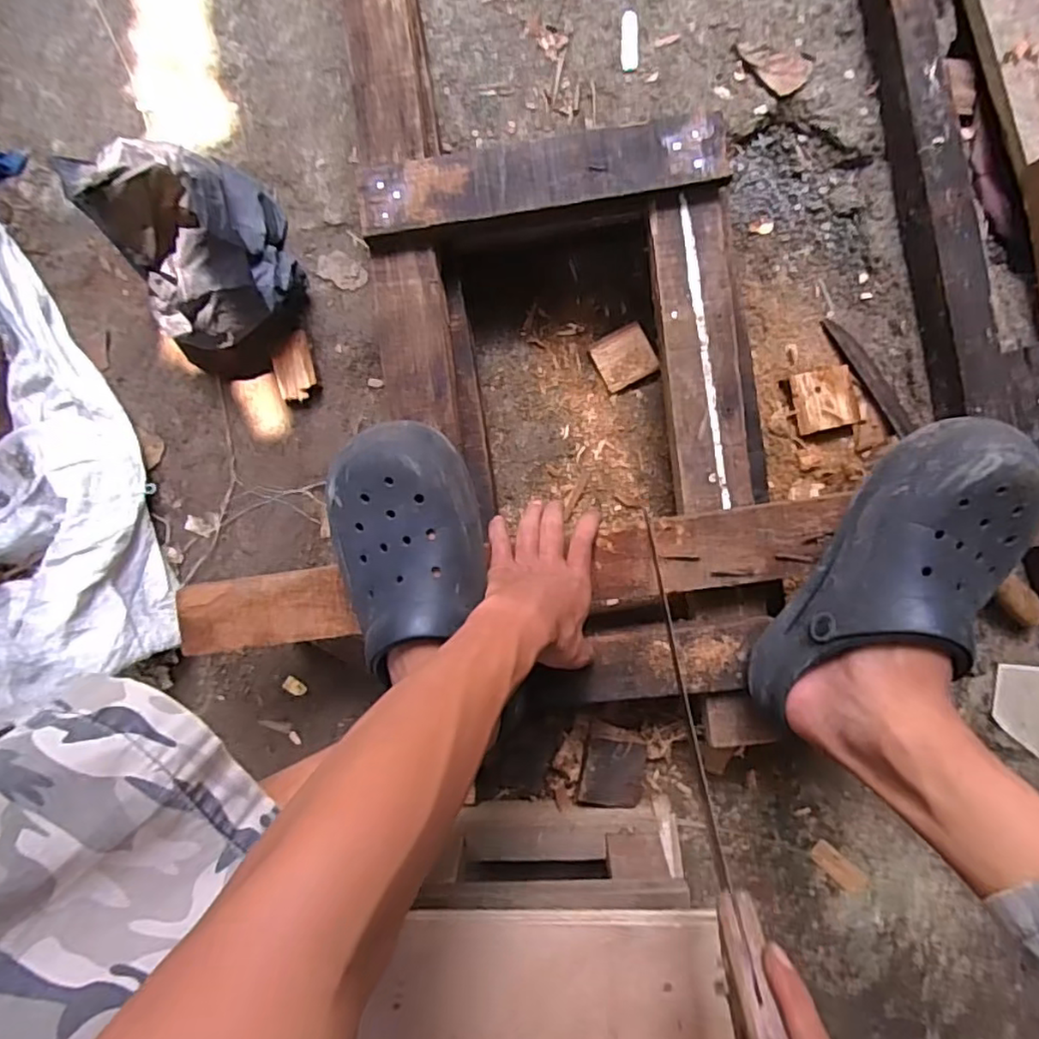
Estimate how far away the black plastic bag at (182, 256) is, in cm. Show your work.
Endpoints: (108, 144), (268, 369)
Physical span ≈ 26.1 cm
Span in the image = √((268 - 108)² + (369 - 144)²) = 276 px
Focal length ≈ 640 px
Depth = focal length · physical span / span in the image = 640 · 26.1 / 276 = 60.5 cm
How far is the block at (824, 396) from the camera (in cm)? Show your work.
Endpoints: (792, 406), (857, 391)
Physical span ≈ 6.9 cm
Span in the image = √((857 - 792)² + (406 - 391)²) = 67 px
Depth = focal length · physical span / span in the image = 640 · 6.9 / 67 = 65.9 cm
